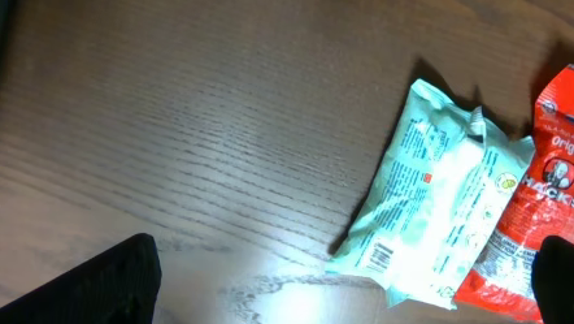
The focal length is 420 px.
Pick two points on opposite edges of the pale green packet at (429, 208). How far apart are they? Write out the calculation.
Real size ≈ 13.3 cm
Edge pixels: (387, 296), (478, 108)
Size in the image = sqrt((478 - 387)^2 + (296 - 108)^2) = 209 px
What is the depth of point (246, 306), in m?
0.278
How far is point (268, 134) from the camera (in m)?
0.257
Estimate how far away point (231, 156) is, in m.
0.258
